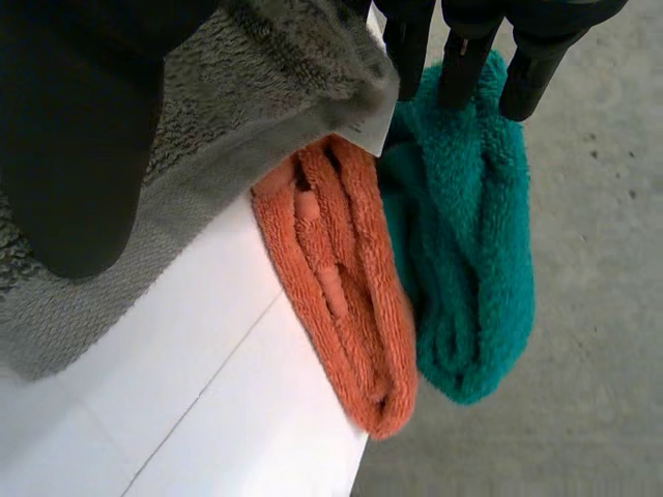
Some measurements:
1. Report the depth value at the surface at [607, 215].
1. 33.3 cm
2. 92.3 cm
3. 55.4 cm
3. 55.4 cm
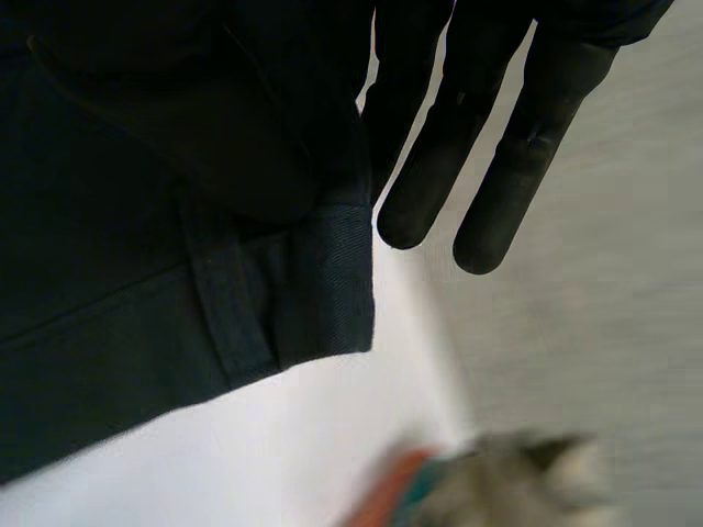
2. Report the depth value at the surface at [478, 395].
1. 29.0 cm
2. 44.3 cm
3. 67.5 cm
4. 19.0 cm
3. 67.5 cm
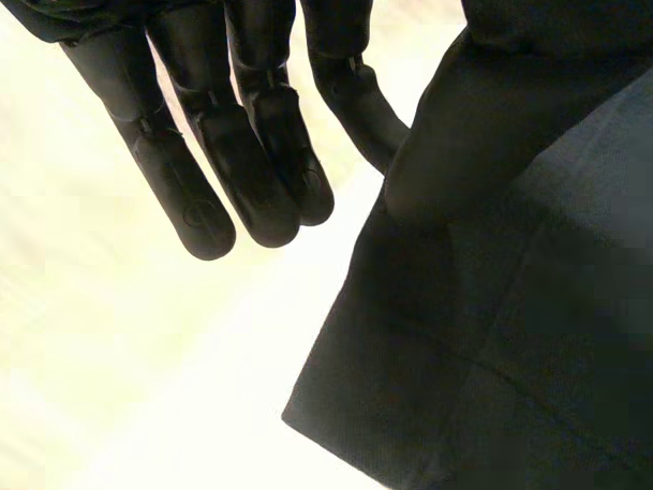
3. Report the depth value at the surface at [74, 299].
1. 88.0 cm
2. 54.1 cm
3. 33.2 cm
2. 54.1 cm
